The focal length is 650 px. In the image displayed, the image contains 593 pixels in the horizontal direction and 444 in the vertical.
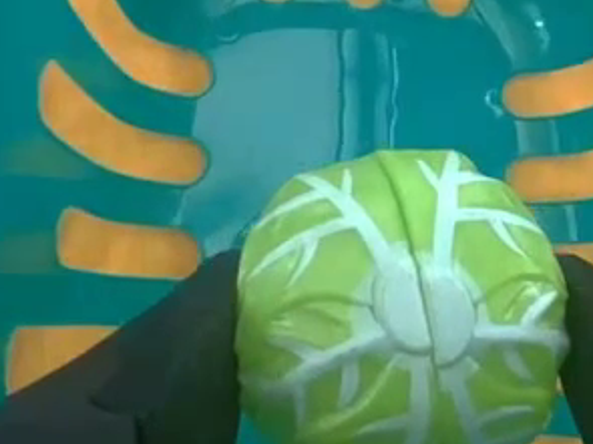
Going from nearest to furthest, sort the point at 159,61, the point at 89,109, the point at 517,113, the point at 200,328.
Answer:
the point at 200,328
the point at 89,109
the point at 159,61
the point at 517,113

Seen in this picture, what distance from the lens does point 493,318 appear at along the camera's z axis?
85 mm

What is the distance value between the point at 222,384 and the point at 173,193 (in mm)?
94

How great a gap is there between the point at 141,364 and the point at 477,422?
4.4 centimetres

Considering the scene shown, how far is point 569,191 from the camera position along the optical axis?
18.7cm

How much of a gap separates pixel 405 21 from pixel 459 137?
0.038 meters

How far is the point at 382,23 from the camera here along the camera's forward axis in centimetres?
19.0

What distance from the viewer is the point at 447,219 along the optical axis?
88mm

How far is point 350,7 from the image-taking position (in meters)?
0.189

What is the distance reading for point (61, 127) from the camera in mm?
124

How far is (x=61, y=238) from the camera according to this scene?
0.413 ft

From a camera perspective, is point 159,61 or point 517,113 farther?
point 517,113

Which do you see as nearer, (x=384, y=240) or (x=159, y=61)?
(x=384, y=240)

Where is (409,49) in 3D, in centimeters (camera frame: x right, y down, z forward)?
(3.3, -5.1, 19.0)

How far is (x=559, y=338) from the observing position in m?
0.089

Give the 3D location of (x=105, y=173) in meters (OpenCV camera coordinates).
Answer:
(-0.042, -0.011, 0.147)

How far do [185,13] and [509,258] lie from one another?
0.122 meters

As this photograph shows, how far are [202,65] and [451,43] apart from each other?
2.89 inches

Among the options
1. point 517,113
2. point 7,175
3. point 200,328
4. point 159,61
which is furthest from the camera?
point 517,113

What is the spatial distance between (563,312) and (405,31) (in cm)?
12.2

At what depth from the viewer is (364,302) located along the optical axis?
84 millimetres

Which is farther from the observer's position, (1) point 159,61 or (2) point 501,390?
(1) point 159,61

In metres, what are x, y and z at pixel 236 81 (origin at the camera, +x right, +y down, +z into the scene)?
(-0.017, -0.040, 0.185)
